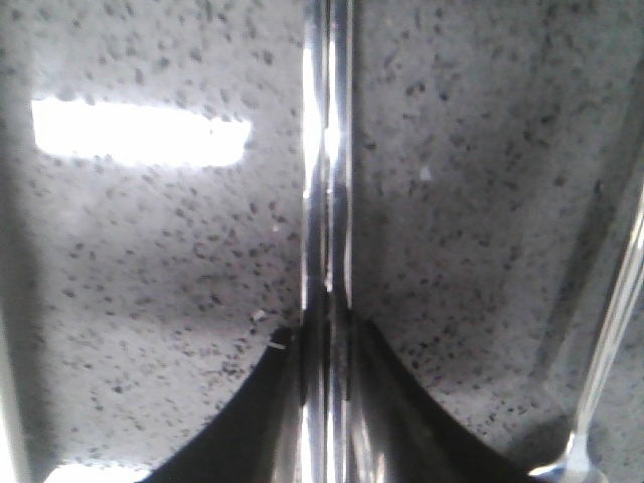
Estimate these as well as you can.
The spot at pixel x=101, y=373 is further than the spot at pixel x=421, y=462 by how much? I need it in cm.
6.6 cm
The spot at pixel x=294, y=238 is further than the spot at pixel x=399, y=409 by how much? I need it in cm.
3.9 cm
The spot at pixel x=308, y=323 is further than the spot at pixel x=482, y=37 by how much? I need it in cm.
2.3 cm
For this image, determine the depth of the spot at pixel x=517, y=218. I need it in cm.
11.7 cm
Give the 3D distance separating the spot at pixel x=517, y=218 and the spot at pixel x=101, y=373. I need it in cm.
11.1 cm
